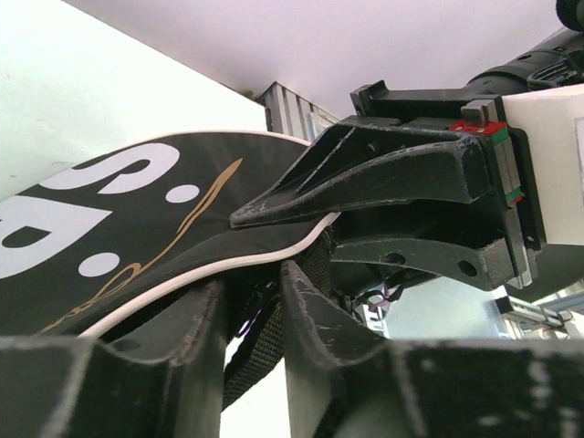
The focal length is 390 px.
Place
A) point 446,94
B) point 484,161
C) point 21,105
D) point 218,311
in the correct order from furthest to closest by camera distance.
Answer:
point 21,105 > point 446,94 > point 484,161 > point 218,311

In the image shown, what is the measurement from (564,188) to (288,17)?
0.475 metres

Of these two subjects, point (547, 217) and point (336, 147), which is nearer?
point (547, 217)

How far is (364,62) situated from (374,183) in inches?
19.75

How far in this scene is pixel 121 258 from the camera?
18.9 centimetres

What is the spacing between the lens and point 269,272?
0.471 feet

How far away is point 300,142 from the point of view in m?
0.264

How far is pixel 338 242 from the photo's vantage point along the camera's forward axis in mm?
187

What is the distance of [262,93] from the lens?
61.9 centimetres

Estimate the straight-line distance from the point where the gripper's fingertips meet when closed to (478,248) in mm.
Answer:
83

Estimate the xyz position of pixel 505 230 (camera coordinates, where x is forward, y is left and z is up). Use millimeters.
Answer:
(149, -77, -4)

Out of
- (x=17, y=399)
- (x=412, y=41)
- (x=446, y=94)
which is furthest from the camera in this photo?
(x=412, y=41)

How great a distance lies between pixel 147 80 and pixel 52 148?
15.4 centimetres

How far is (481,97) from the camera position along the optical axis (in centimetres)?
14.6

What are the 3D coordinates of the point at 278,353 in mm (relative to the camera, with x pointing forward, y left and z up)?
(146, 5, -50)

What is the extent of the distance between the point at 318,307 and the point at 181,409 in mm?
44

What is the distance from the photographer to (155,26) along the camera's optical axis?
1.620 feet

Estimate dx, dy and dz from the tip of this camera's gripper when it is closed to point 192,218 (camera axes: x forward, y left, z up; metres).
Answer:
(0.060, 0.040, 0.019)

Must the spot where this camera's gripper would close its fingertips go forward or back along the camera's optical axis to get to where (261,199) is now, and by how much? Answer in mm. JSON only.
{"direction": "forward", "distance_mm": 60}

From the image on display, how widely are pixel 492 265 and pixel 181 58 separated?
1.676 feet

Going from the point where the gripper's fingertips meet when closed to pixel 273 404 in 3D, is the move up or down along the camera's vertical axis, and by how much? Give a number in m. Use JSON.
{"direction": "down", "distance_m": 0.142}

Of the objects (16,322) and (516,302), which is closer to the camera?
(16,322)

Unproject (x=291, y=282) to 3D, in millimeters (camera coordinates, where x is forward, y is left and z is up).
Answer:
(116, 1, -19)

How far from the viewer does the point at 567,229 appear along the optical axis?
0.473 ft

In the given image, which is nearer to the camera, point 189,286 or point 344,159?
point 189,286

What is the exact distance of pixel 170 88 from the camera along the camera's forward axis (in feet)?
1.447

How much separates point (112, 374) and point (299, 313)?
0.057 metres
